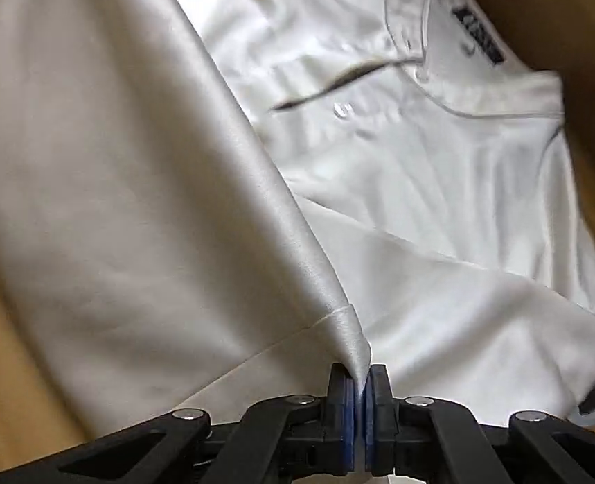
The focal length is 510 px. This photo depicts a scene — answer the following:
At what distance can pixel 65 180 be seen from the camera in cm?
17.6

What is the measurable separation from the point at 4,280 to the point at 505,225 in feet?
0.90

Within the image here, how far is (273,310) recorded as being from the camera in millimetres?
145

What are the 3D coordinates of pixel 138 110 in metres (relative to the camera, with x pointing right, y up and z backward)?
(-0.054, 0.043, -0.163)

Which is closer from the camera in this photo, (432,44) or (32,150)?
(32,150)

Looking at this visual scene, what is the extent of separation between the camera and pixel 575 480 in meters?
0.06

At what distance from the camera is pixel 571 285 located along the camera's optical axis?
277mm

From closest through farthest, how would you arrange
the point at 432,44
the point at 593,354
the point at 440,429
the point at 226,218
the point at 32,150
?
the point at 440,429 < the point at 226,218 < the point at 32,150 < the point at 593,354 < the point at 432,44

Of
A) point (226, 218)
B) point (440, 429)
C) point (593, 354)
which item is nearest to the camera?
point (440, 429)

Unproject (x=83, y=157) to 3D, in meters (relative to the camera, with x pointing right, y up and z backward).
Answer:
(-0.078, 0.030, -0.173)

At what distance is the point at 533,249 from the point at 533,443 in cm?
24.9

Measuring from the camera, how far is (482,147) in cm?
31.8

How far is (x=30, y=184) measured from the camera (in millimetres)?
180

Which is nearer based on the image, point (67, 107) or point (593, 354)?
point (67, 107)

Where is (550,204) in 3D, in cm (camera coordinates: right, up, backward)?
(16.6, 2.6, -31.1)

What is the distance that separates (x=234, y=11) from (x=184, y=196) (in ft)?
0.62

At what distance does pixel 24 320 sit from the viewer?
184 millimetres

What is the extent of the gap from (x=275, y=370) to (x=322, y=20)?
25.1 cm

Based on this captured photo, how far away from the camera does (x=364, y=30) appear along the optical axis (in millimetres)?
324

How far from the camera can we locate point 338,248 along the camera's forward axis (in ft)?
0.85

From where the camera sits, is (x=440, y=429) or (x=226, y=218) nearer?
(x=440, y=429)

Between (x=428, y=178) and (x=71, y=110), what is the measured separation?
20.2 centimetres

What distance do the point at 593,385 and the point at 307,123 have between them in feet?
0.75
